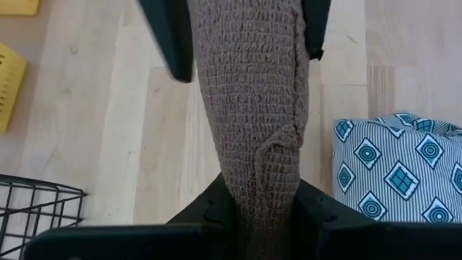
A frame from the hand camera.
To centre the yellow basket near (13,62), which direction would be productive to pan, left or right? left
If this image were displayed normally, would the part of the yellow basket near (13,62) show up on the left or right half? left
